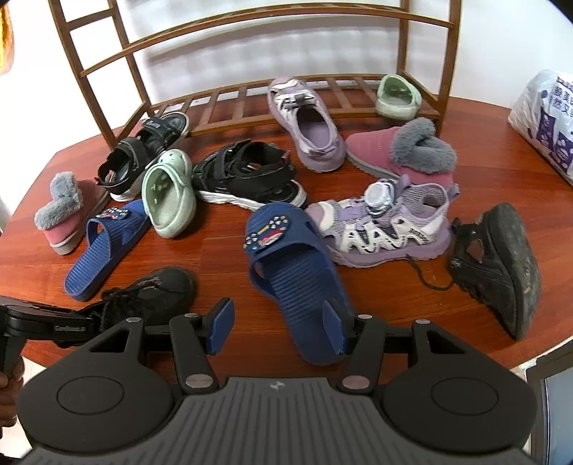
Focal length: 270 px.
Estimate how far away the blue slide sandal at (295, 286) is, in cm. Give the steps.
Actual size ≈ 7.4 cm
Endpoints: (271, 299), (334, 266)
Apparent size = √((334 - 271)² + (299 - 266)²) = 71 px
Depth = focal length · actual size / apparent size = 270 · 7.4 / 71 = 28.1 cm
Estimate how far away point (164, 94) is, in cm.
61.5
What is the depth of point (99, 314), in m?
0.20
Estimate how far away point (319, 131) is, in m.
0.38
